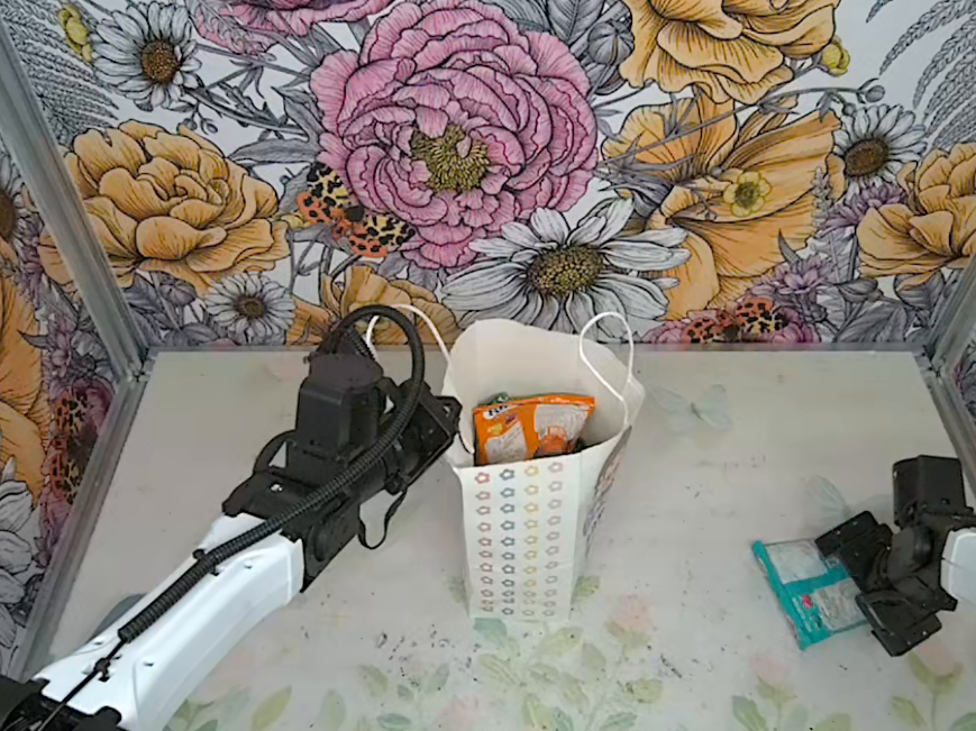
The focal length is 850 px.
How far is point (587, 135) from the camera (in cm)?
102.2
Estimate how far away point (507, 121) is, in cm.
100.6
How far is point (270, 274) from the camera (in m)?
1.18
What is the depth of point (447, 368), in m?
0.85
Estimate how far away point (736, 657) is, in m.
0.94
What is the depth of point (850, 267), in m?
1.18
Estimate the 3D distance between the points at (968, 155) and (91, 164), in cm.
107.4
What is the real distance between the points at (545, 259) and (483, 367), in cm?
27.6
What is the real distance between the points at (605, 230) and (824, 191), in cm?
28.0
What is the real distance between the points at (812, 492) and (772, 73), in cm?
50.6
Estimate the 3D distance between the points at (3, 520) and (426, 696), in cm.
52.4
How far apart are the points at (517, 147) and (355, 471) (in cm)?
58.1
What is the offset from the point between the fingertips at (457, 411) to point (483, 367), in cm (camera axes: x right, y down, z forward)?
2.3, -5.1, 10.1
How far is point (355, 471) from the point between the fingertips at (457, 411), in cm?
25.3
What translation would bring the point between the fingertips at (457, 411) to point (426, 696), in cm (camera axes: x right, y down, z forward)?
-3.8, 30.4, 6.9
